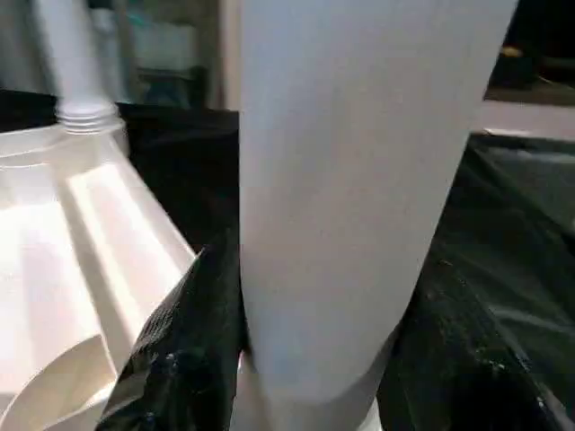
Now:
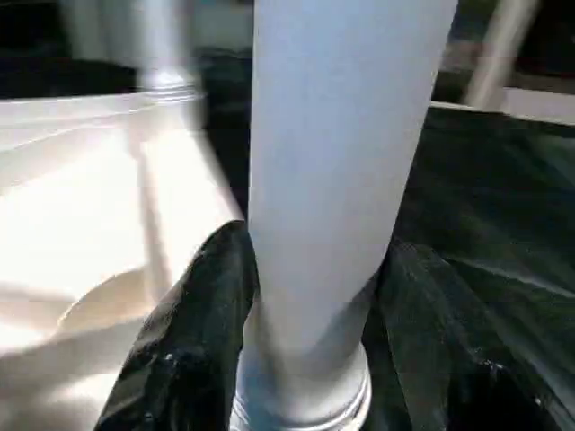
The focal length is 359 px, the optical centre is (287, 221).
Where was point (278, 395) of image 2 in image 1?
out of view
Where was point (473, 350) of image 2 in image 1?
on the gripper
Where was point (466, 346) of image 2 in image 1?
on the gripper
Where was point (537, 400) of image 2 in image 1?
on the gripper
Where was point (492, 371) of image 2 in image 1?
on the gripper
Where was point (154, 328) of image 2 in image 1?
on the gripper
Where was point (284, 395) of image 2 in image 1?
out of view
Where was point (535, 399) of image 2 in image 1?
on the gripper
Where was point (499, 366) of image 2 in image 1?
on the gripper
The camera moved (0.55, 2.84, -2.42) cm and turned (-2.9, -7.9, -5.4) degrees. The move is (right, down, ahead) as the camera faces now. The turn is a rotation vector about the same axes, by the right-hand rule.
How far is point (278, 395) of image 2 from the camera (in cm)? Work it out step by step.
In image 1: out of view, so can't triangulate
Estimated depth ≈ 10.8 cm
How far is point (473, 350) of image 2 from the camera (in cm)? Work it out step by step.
In image 1: it moves with the camera, so can't triangulate
Estimated depth ≈ 6.3 cm
